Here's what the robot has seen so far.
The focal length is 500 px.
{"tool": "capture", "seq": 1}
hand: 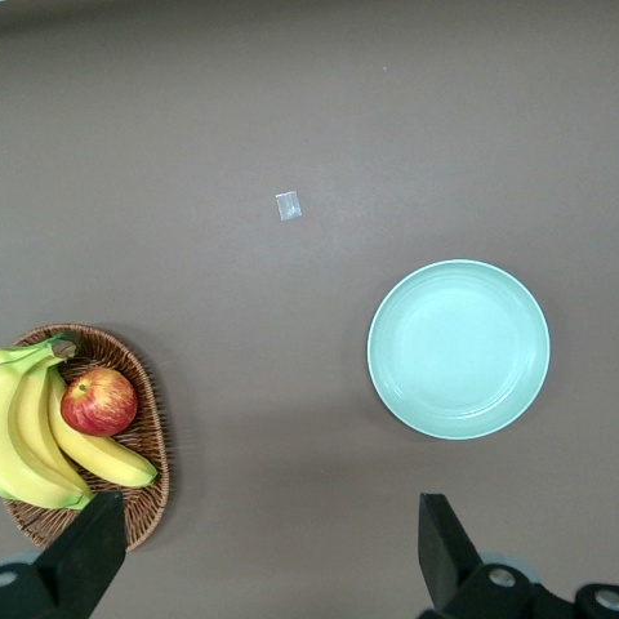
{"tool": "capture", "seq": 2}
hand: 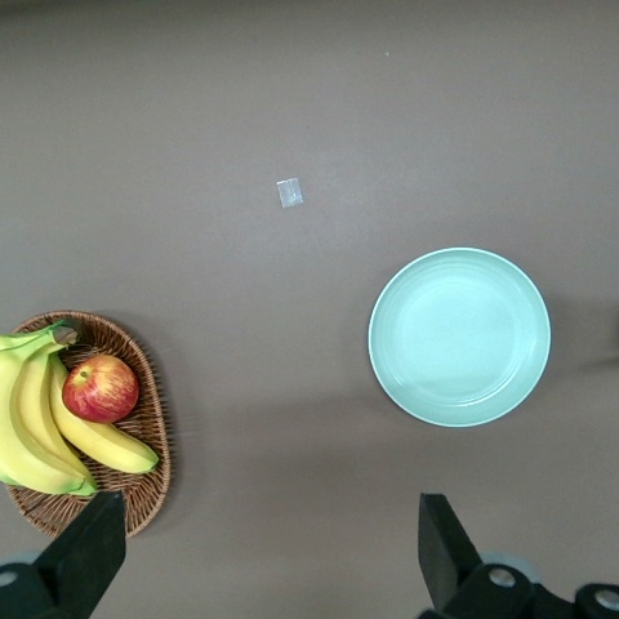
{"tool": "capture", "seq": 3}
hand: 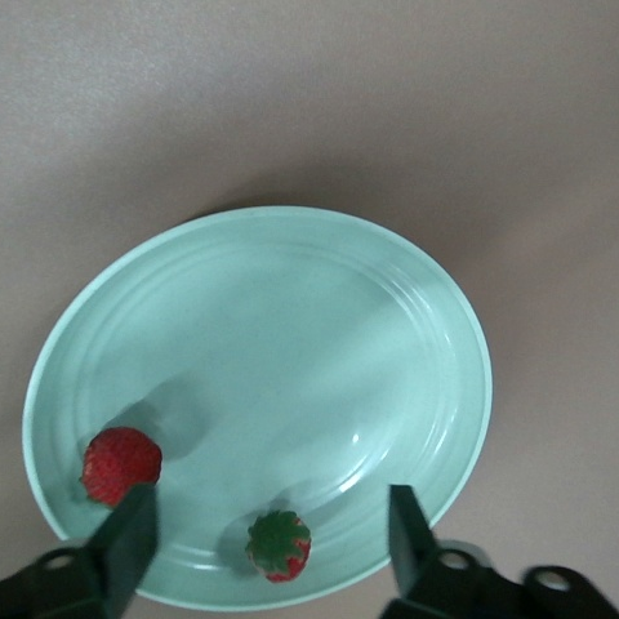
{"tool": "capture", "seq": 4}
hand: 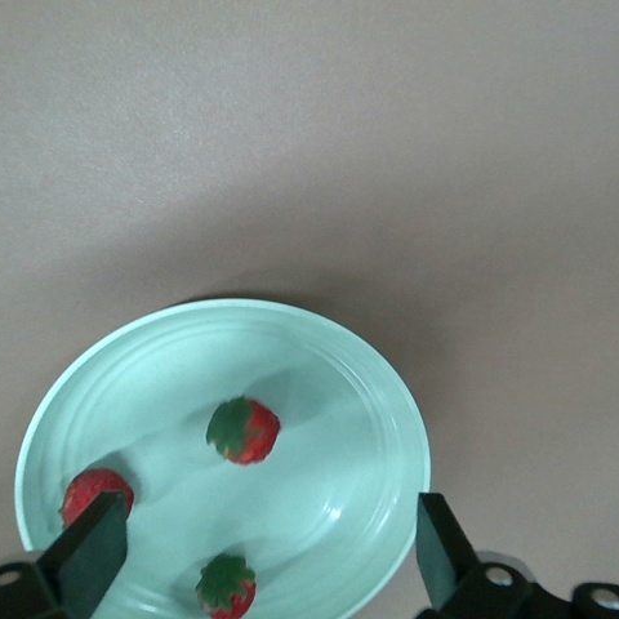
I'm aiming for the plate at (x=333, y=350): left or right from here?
right
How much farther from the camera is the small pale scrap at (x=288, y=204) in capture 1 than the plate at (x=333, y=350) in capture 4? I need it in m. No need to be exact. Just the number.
0.33
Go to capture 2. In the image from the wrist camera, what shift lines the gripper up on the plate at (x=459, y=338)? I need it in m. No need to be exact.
0.18 to the right / 0.00 up
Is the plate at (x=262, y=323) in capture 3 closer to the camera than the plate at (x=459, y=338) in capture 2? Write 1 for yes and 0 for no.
1
